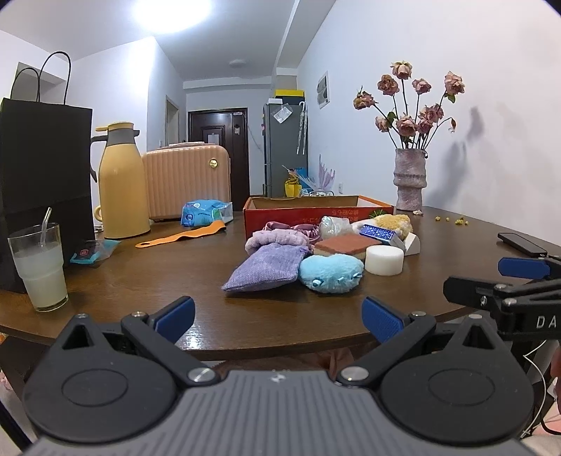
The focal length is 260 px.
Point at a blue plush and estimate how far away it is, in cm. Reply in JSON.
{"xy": [331, 272], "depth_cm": 31.1}
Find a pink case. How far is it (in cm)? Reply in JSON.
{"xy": [187, 181], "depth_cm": 79.5}
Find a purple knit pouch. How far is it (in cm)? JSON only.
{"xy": [266, 268], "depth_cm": 31.5}
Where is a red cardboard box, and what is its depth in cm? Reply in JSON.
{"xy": [280, 214], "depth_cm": 53.5}
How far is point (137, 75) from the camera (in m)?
2.394
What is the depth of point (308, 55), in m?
2.818
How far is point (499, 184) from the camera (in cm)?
66.1
